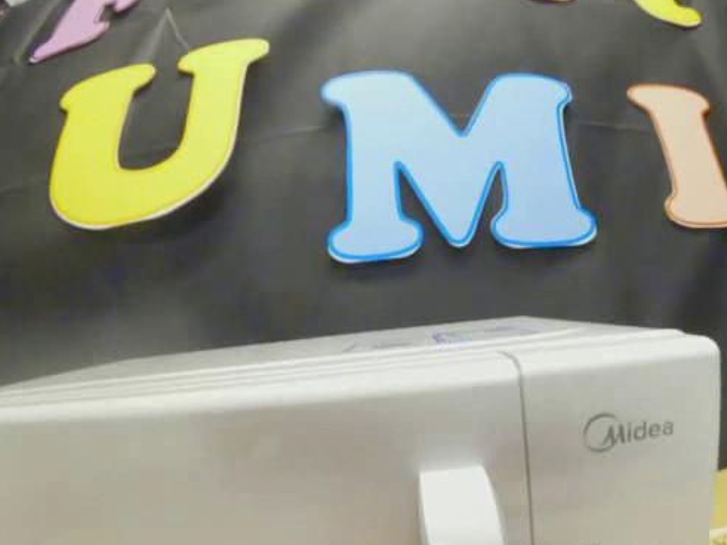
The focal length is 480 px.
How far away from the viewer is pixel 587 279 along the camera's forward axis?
59.6 centimetres

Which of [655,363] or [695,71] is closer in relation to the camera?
[655,363]

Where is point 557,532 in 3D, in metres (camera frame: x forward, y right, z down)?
(0.124, 0.061, 0.097)

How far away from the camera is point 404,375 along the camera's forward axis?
14.3 centimetres

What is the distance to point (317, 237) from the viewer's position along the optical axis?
60.1 centimetres

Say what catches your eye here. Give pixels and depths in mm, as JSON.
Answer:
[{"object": "microwave oven", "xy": [236, 485], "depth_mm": 140}]

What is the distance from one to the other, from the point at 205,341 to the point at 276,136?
0.32 meters

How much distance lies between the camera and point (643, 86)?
2.210ft

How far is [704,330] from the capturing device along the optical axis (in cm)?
56.6

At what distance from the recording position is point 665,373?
0.421 feet

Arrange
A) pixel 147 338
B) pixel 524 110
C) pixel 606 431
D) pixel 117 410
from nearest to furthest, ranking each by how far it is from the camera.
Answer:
1. pixel 606 431
2. pixel 117 410
3. pixel 147 338
4. pixel 524 110

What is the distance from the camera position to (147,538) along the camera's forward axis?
141mm

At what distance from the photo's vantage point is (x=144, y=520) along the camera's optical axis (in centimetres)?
14.2

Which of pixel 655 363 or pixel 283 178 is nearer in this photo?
pixel 655 363

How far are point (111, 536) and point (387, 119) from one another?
62.0 cm

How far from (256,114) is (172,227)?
21.1 centimetres

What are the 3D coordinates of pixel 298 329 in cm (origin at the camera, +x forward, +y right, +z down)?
(58.2, -8.2, 7.7)

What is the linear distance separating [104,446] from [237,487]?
0.06 m
